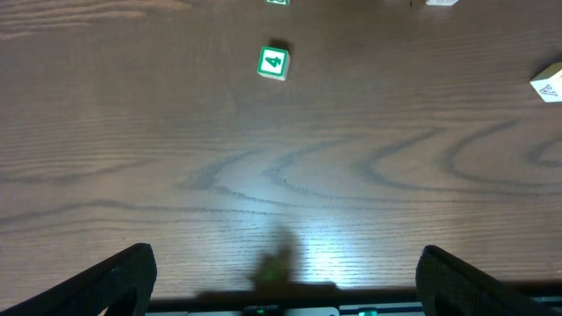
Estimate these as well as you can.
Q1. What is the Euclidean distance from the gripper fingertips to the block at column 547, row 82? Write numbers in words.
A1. Thirty-six centimetres.

